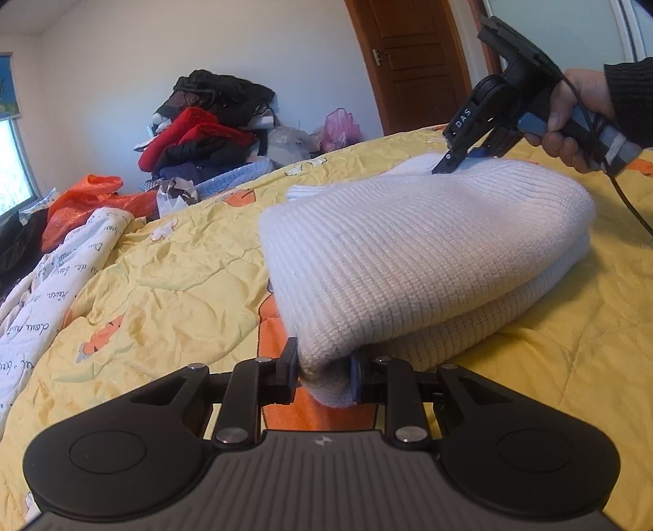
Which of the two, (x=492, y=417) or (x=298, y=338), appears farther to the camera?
(x=298, y=338)

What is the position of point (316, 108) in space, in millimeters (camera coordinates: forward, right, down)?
(2120, -38, -1246)

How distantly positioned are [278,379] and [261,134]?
1963mm

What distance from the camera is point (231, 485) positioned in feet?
0.144

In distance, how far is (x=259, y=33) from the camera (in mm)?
1751

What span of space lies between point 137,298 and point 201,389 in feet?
1.036

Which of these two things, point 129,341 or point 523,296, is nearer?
point 523,296

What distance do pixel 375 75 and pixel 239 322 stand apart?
2.383 metres

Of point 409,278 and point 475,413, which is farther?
point 409,278

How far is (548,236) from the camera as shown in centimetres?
13.5

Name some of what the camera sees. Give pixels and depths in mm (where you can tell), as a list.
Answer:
- orange bag (89,200): 731 mm
- yellow bedspread (163,286): 338 mm
- folded white sweater (408,253): 142 mm
- white printed quilt (49,294)
- brown door (412,61): 1941 mm

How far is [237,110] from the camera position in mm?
1681

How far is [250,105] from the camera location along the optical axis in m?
1.755

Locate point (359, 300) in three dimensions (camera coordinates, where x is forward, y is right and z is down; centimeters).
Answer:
(12.3, 1.5, 1.2)

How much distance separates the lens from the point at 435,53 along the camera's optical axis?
190.9 centimetres

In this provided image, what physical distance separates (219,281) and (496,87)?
12.88 inches

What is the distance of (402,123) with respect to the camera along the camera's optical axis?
7.174ft

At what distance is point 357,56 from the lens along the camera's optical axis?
193.8cm
